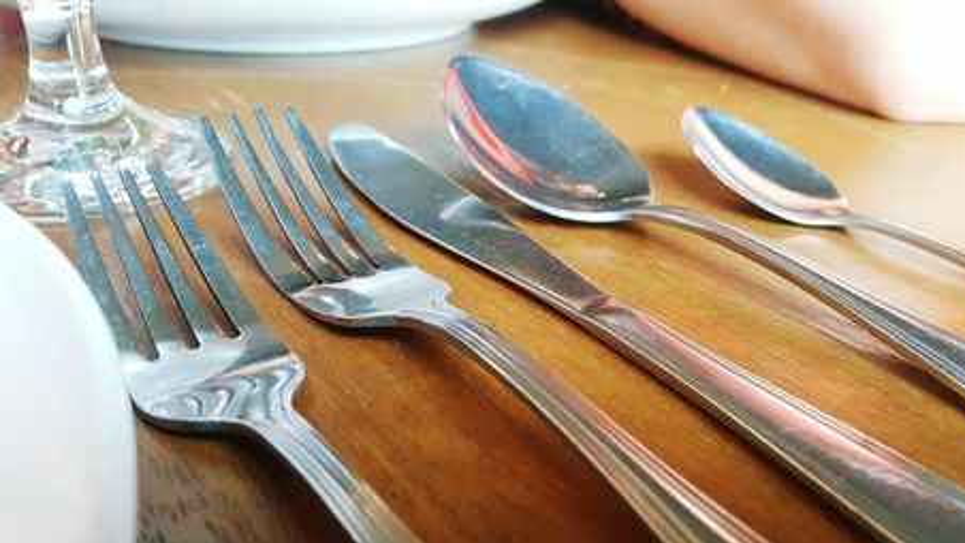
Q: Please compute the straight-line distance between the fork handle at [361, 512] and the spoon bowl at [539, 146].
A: 6.9 inches.
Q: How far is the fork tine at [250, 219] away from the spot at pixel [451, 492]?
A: 4.4 inches.
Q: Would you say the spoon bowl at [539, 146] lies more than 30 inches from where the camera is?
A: No.
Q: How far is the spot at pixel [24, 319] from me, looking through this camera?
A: 10.0 inches.
